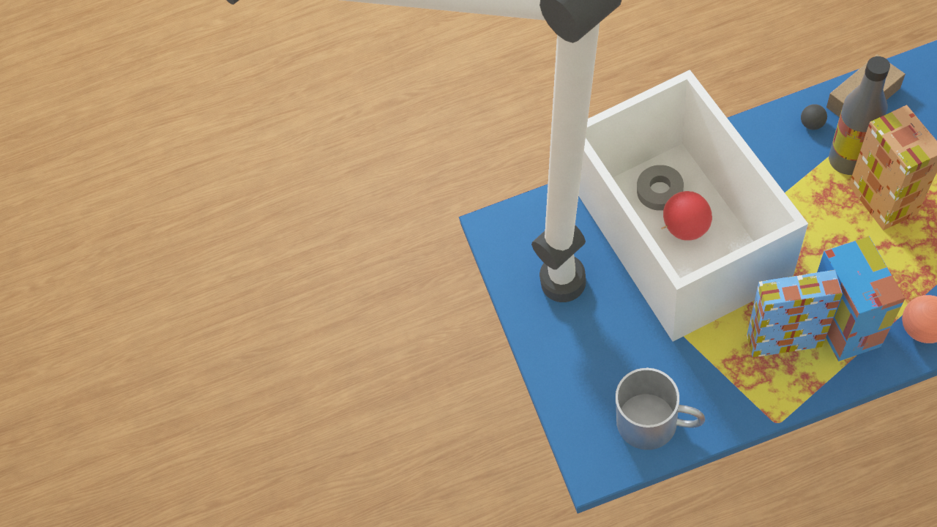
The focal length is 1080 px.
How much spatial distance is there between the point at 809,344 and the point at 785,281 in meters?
0.164

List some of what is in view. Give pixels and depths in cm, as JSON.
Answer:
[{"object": "box", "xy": [861, 298], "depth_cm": 139.0}]

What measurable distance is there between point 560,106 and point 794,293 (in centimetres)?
45.3

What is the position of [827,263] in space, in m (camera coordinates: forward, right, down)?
(1.430, 0.477, 0.000)

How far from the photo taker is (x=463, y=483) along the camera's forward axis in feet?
7.801

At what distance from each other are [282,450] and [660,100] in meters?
1.316

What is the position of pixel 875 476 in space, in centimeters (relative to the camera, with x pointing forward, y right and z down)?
(226.6, 85.5, 44.7)

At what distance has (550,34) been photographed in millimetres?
2932

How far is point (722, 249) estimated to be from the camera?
162.1 cm

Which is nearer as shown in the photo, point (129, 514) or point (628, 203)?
point (628, 203)

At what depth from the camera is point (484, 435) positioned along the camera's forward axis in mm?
2423

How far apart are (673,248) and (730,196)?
0.116m

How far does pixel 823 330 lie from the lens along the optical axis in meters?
1.479

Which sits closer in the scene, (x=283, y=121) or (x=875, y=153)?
(x=875, y=153)

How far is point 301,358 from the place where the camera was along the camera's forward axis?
2.575 m

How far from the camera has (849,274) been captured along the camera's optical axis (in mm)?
1407

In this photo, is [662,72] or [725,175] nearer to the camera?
[725,175]

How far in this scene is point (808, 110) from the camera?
5.496 ft
